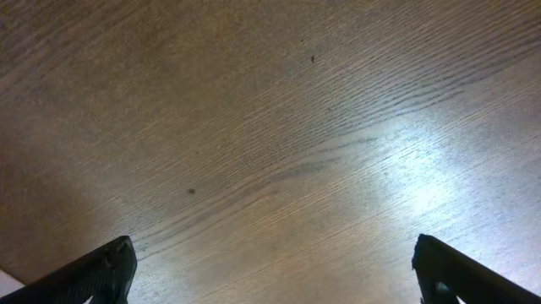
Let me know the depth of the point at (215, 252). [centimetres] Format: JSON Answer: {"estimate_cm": 26.3}
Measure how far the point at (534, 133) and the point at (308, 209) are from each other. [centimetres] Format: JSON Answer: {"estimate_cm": 21.3}
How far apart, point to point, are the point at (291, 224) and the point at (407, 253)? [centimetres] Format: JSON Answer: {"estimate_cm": 13.4}
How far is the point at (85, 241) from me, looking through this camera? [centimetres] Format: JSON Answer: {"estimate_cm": 24.5}
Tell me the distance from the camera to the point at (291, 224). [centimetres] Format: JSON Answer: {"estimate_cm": 25.8}
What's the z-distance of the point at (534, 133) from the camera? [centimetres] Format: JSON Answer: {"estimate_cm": 24.2}
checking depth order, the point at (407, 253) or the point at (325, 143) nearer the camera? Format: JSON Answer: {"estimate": "point at (325, 143)"}
